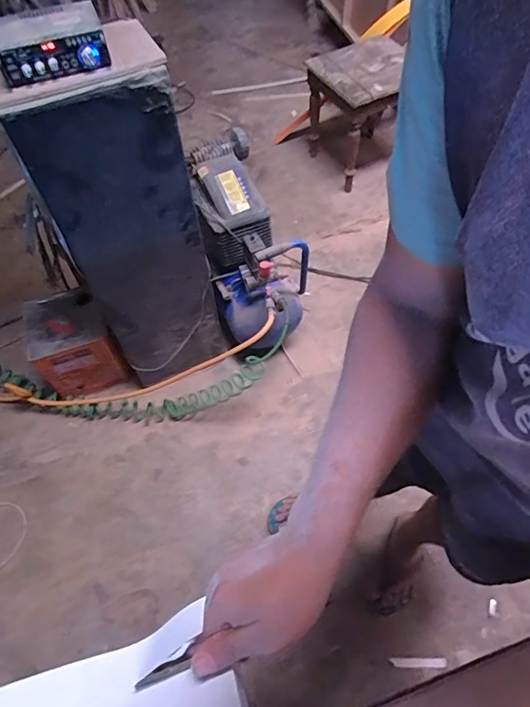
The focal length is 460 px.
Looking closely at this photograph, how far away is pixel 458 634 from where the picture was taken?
1.160 m

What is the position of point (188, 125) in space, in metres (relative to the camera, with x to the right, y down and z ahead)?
(-0.413, -1.222, 2.465)

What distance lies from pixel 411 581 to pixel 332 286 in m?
1.064

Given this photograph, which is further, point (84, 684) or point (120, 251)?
point (120, 251)

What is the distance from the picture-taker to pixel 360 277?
1823mm

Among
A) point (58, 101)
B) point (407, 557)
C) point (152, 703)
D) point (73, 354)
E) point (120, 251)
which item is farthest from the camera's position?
point (73, 354)

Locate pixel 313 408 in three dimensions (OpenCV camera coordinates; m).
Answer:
(0.158, 0.178, 1.494)

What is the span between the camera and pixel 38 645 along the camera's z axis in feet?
3.740

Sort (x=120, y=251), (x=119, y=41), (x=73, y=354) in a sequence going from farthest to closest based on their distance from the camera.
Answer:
(x=73, y=354) → (x=120, y=251) → (x=119, y=41)

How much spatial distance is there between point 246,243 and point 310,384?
536 mm

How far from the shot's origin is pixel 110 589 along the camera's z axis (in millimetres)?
1224

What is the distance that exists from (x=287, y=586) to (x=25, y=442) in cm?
138.7

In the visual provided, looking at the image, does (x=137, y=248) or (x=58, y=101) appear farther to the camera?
(x=137, y=248)

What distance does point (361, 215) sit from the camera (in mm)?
2089

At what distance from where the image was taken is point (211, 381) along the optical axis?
153.6 cm

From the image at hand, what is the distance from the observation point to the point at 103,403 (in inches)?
57.73

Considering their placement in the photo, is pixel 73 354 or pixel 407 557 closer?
pixel 407 557

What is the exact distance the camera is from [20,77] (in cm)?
77.1

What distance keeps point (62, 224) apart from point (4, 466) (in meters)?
0.887

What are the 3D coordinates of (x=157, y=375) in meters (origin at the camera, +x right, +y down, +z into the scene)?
(-0.344, 0.070, 1.455)

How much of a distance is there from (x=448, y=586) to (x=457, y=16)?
1341 mm

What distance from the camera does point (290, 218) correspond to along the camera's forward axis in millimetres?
1991

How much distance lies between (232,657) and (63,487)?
1203 millimetres
